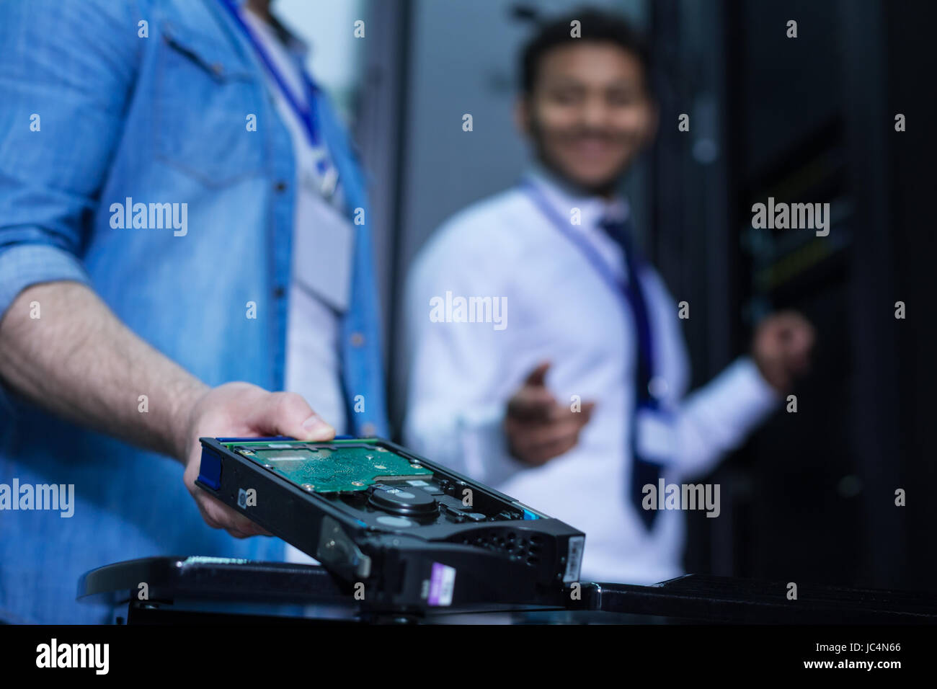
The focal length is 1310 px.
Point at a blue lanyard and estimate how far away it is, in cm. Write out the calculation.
Pixel: (613, 281)
Edges: (528, 178), (656, 405)
Apparent size = sqrt((656 - 528)**2 + (405 - 178)**2) = 261 px
Actual size ~ 30.6 cm
Distance = focal length * actual size / apparent size = 1310 * 30.6 / 261 = 153.6 cm
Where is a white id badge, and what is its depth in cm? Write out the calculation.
Pixel: (323, 250)
Edges: (310, 192), (336, 310)
Apparent size = sqrt((336 - 310)**2 + (310 - 192)**2) = 121 px
Actual size ~ 10.2 cm
Distance = focal length * actual size / apparent size = 1310 * 10.2 / 121 = 110.4 cm
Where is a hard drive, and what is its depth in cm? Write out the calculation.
Pixel: (396, 522)
Edges: (202, 460), (575, 579)
Apparent size = sqrt((575 - 202)**2 + (579 - 460)**2) = 392 px
Actual size ~ 21.4 cm
Distance = focal length * actual size / apparent size = 1310 * 21.4 / 392 = 71.5 cm
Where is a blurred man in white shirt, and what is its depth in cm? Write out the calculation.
Pixel: (578, 326)
Edges: (540, 31), (611, 579)
Apparent size = sqrt((611 - 540)**2 + (579 - 31)**2) = 553 px
Actual size ~ 63.6 cm
Distance = focal length * actual size / apparent size = 1310 * 63.6 / 553 = 150.7 cm
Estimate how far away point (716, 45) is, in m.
1.767
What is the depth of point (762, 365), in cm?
162.9
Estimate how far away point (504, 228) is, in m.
1.483
